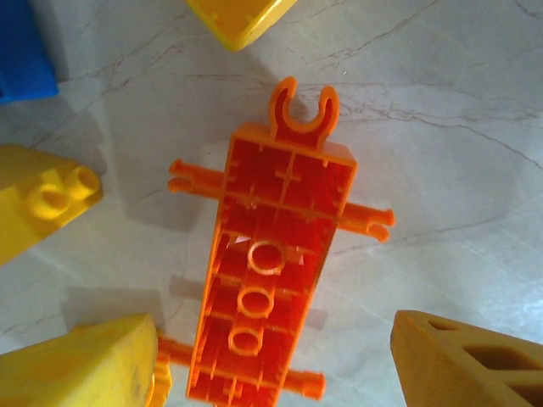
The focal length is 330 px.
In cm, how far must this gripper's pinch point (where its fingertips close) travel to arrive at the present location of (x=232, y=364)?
2.9

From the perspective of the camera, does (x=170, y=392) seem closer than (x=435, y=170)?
No

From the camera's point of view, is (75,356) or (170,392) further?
(170,392)

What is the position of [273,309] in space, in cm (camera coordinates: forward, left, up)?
(10.8, -0.2, -3.4)

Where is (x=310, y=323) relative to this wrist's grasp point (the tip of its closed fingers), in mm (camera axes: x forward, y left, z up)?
(35, -15, -11)

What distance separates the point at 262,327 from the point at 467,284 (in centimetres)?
7.3

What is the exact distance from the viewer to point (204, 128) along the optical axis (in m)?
0.103

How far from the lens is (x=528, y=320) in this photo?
119mm

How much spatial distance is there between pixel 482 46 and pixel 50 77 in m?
0.120

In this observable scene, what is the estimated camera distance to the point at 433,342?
0.235 feet

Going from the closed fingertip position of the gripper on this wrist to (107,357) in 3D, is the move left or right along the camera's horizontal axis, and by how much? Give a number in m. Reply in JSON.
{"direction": "left", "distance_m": 0.034}

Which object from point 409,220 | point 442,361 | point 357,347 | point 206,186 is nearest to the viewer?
point 442,361

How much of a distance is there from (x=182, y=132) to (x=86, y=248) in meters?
0.060

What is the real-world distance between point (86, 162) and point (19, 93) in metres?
0.030

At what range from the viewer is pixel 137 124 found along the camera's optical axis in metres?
0.104

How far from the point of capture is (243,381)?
0.114 meters

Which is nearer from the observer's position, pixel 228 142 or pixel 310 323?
pixel 228 142

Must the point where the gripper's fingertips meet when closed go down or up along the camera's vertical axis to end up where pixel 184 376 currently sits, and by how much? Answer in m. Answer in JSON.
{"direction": "down", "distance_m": 0.040}

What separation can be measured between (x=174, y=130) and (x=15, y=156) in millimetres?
50

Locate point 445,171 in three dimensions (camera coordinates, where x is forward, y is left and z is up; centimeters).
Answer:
(10.2, -5.5, 1.0)

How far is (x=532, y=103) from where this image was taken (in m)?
0.093

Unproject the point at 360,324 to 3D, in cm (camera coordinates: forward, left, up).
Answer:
(12.6, -3.5, -4.5)

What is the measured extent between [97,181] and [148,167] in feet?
0.057

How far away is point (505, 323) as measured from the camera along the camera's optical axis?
4.73 inches

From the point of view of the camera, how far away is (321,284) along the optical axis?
0.121 meters

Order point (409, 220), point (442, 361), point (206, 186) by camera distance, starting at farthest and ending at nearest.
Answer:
point (409, 220) > point (206, 186) > point (442, 361)

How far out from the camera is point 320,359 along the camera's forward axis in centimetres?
13.5
